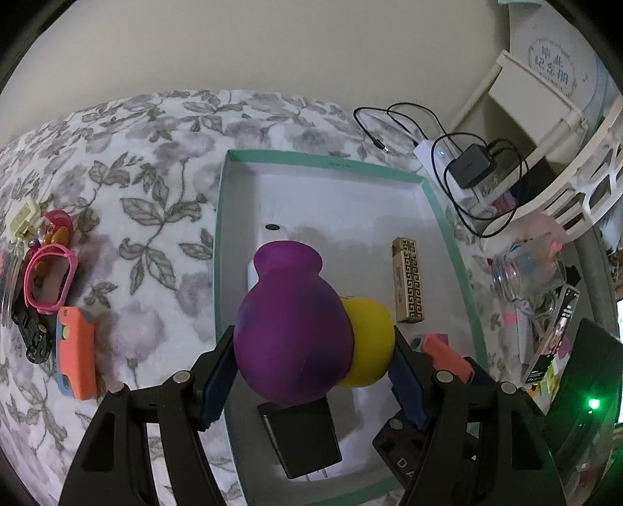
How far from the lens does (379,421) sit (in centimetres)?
15.7

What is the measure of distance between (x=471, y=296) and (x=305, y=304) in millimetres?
205

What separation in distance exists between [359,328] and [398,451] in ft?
0.220

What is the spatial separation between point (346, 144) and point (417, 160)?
0.134m

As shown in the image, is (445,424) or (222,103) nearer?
(445,424)

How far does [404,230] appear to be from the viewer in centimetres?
24.5

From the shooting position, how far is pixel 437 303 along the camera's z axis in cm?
21.8

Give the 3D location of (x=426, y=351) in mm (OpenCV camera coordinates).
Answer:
(81, 59, 146)

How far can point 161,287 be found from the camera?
0.516 ft

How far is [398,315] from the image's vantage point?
0.642ft

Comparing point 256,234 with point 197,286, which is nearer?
point 197,286

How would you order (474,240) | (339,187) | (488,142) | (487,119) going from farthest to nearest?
(488,142) → (487,119) → (474,240) → (339,187)

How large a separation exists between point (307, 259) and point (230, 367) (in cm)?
5.7

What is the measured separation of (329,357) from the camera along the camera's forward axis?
78 millimetres

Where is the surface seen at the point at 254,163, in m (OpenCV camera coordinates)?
(-0.054, -0.099, 0.210)

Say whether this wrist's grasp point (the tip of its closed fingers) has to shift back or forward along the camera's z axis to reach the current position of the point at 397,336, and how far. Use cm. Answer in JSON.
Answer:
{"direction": "back", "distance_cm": 2.9}

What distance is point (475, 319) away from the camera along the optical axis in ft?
0.644

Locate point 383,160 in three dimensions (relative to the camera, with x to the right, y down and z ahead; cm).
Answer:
(10.0, -14.7, 29.4)

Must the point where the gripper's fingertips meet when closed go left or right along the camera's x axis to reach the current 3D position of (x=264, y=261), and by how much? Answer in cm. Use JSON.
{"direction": "left", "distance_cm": 2.0}

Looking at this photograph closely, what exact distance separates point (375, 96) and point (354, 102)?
45 millimetres

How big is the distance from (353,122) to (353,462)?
425mm

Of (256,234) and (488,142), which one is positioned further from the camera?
(488,142)

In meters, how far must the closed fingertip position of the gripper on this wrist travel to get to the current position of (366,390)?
0.082

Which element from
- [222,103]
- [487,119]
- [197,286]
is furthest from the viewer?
[487,119]

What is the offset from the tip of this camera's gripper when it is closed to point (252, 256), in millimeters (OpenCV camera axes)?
(-46, -44, 55)

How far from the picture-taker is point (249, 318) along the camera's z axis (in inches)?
3.29

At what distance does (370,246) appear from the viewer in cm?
22.1
